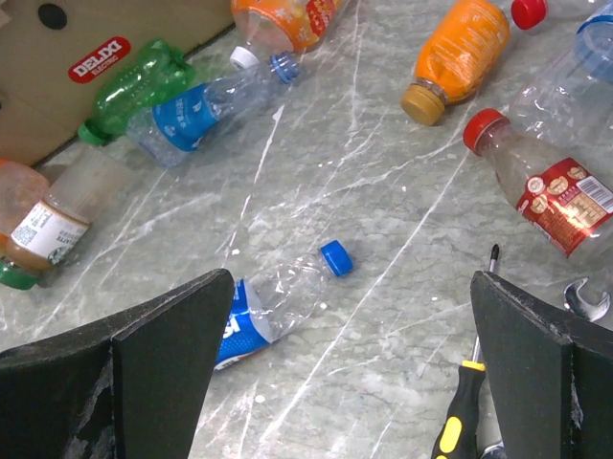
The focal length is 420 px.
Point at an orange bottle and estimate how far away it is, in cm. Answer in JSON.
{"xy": [463, 48], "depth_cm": 37.3}
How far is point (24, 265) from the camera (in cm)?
43.1
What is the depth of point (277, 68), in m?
0.450
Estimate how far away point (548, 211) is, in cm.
30.4
